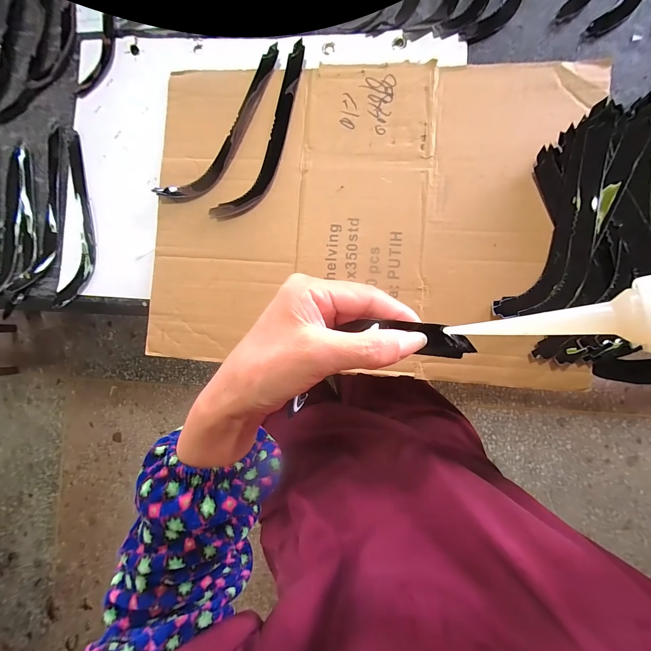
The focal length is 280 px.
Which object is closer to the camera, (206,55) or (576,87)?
(576,87)

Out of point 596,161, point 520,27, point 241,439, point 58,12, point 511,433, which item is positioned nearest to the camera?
point 241,439

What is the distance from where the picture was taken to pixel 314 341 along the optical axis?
13.5cm

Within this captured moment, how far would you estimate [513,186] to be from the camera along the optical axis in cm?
29.2

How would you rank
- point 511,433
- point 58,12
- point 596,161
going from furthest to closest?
point 511,433, point 58,12, point 596,161

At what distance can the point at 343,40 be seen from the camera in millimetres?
321

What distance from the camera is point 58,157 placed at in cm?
34.7

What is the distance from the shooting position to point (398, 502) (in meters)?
0.320

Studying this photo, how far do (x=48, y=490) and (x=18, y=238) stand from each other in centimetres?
146.8

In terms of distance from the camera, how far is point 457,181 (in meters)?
0.297

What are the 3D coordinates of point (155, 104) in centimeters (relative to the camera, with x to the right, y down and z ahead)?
(-20.7, -27.0, 33.8)

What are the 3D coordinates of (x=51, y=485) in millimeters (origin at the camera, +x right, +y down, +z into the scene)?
(-1200, 701, 1210)

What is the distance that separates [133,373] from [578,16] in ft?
5.002

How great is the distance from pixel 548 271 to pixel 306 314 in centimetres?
28.1

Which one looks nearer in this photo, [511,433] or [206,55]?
[206,55]

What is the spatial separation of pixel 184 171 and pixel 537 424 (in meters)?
1.282

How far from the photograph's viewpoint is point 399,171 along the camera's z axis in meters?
0.303

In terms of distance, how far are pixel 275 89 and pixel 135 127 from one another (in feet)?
0.586

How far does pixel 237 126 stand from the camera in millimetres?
321

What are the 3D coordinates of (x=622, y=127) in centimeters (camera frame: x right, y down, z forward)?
(27.5, -18.4, 25.6)

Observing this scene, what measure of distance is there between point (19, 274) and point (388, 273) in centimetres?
45.8

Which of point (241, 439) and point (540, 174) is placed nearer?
point (241, 439)

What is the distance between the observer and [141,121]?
338 mm
